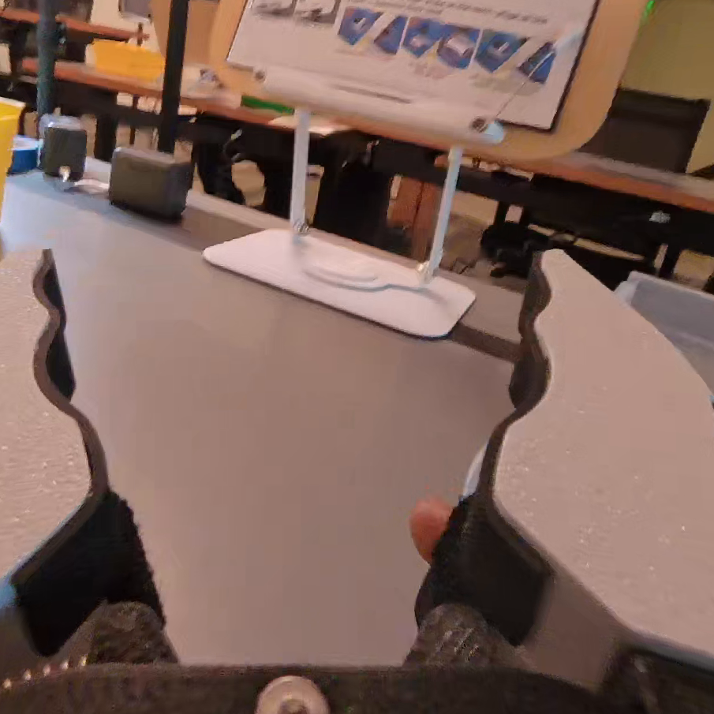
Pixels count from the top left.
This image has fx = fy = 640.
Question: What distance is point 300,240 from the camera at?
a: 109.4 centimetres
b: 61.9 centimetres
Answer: b: 61.9 centimetres

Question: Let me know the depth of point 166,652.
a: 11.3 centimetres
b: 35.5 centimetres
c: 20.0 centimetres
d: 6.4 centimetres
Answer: d: 6.4 centimetres

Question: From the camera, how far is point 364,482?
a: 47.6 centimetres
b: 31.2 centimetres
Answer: b: 31.2 centimetres

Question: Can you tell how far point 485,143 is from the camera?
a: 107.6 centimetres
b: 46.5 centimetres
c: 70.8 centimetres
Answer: b: 46.5 centimetres

